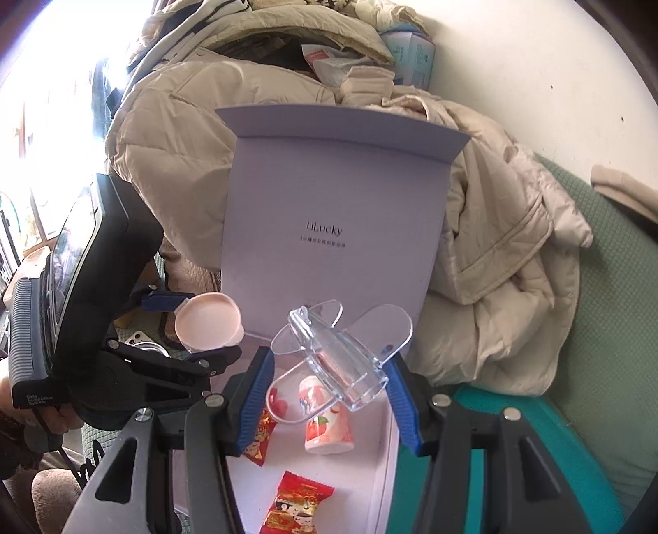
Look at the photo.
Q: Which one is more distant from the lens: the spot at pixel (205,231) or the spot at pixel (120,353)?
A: spot at pixel (205,231)
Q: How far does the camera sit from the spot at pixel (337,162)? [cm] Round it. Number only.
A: 22
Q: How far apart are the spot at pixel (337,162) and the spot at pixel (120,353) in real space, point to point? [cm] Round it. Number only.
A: 23
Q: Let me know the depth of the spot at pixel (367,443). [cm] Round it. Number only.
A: 24
